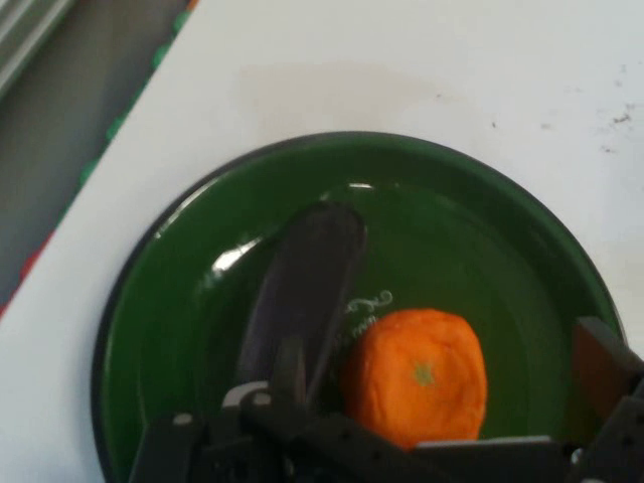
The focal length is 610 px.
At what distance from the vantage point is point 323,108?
1.142 ft

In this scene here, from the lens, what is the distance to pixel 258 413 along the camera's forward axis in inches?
4.79

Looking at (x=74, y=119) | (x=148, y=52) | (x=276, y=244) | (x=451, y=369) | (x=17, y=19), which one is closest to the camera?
(x=451, y=369)

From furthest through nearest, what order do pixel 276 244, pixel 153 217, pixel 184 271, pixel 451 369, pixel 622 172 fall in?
pixel 622 172 > pixel 153 217 > pixel 184 271 > pixel 276 244 > pixel 451 369

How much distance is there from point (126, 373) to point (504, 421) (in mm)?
165

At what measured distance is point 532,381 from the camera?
27.6cm

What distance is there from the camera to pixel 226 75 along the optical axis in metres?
0.353

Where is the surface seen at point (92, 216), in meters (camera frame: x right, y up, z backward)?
(-0.115, 0.012, -0.306)

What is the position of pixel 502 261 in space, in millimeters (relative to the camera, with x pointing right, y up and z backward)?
(88, -10, -300)

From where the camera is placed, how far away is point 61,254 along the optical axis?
29.6cm

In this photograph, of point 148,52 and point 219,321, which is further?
point 148,52

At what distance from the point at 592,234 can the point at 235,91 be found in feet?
0.690

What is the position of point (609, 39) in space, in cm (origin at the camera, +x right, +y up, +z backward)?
(18.2, 12.8, -39.0)

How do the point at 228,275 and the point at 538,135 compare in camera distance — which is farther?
the point at 538,135

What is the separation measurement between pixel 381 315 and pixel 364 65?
0.158 m

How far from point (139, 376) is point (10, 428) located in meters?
0.059

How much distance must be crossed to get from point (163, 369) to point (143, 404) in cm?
1.7

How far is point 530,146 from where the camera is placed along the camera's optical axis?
0.347 meters

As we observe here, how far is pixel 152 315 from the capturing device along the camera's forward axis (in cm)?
26.9

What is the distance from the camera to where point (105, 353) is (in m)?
0.248

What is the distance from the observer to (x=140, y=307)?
0.264m

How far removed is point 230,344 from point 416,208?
0.377ft
